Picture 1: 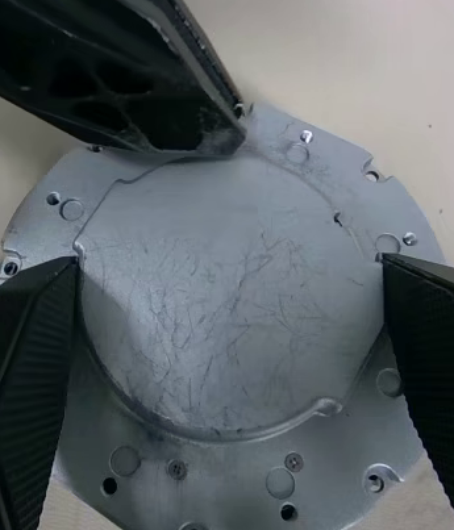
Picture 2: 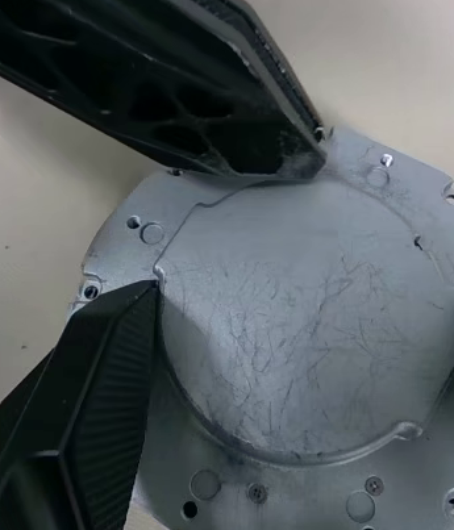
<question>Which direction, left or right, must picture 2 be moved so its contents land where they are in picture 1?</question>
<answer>Left</answer>
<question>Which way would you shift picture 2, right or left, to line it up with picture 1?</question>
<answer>Left</answer>
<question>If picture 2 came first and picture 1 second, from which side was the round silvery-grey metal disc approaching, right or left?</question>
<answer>Right</answer>
